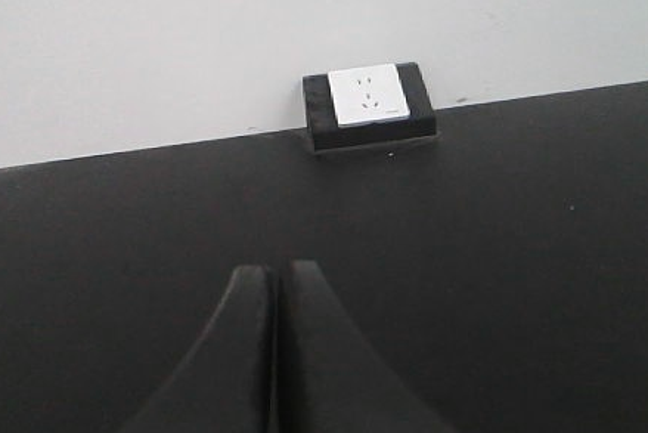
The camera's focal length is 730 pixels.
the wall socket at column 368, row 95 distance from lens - 874mm
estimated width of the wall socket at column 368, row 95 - 85mm
